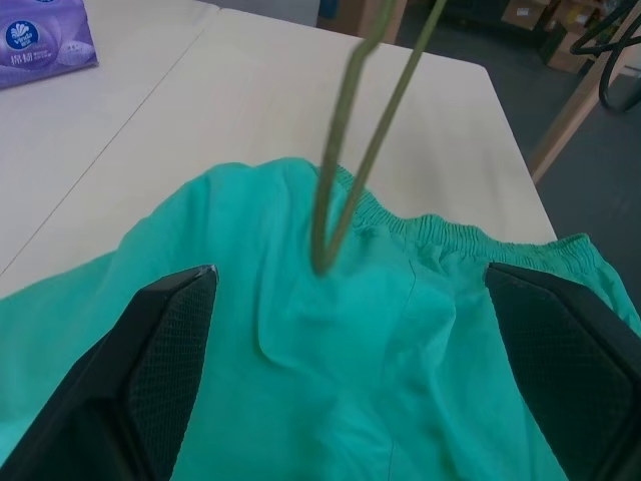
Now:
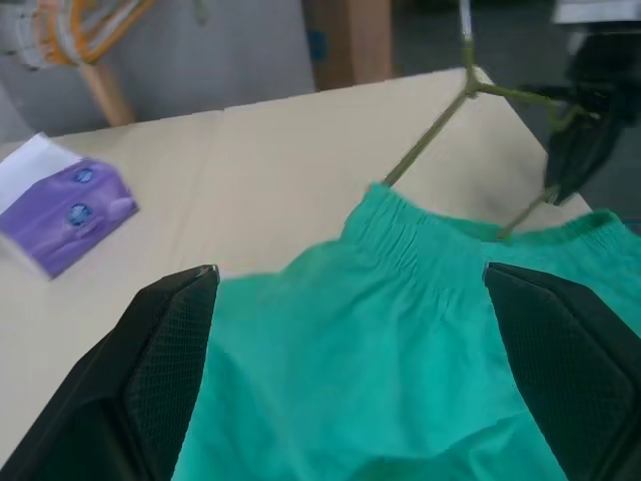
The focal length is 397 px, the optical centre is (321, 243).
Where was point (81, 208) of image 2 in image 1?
[26, 30]
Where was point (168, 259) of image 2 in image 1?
[119, 123]
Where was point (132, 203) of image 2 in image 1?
[91, 54]
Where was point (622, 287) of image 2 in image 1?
hidden
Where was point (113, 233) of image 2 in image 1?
[59, 78]
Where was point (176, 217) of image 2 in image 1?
[139, 87]
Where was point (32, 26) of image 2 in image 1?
out of view
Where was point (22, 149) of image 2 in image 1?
out of view
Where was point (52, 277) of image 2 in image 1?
out of view
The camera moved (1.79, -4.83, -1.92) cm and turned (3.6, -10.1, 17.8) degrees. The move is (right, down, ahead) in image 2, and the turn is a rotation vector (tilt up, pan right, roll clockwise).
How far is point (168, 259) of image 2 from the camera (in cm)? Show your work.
In image 1: (119, 123)
Lens distortion: small
Corrected for the turn = (119, 123) rotated by (-3.6, 10.1, -17.8) degrees = (181, 208)
Shift in y = 208 - 259 = -51 px
Pixels from centre = 208 - 243 = -35 px
Depth = (focal length * move down - pixels from centre * move ahead) / shift = (397 * (-4.83) - (-35) * (-1.92)) / (-51) = (-1917.51 - 67.2) / (-51) = -1984.71 / (-51) = 38.9 cm
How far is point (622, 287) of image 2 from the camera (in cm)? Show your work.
In image 1: hidden, so can't triangulate
Estimated depth ≈ 24.7 cm
